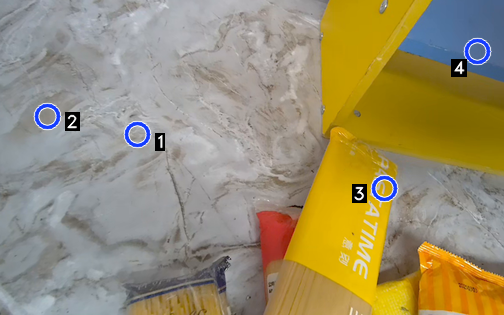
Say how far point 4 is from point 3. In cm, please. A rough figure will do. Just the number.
14
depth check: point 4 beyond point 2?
No
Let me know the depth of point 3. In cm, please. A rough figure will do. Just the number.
28
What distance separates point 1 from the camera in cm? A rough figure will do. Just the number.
30
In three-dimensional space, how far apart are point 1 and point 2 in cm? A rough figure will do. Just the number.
8
